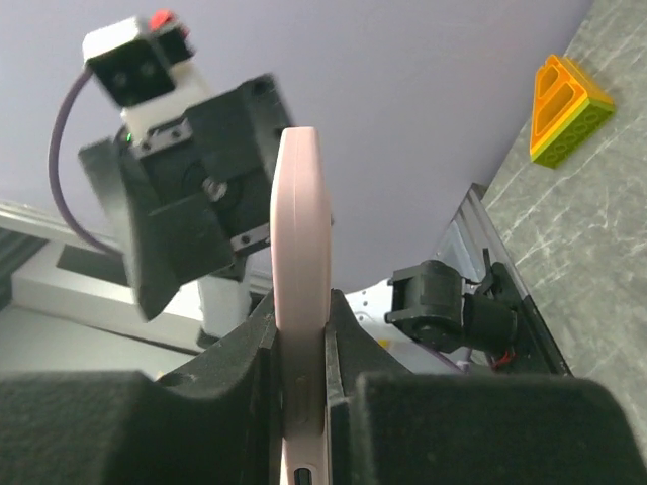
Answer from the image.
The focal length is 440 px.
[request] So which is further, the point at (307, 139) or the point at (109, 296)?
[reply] The farther one is the point at (109, 296).
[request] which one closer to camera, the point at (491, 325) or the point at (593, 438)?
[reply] I'd say the point at (593, 438).
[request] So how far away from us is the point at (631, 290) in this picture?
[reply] Its depth is about 371 millimetres.
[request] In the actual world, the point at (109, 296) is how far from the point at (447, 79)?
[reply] 3244 millimetres or so.
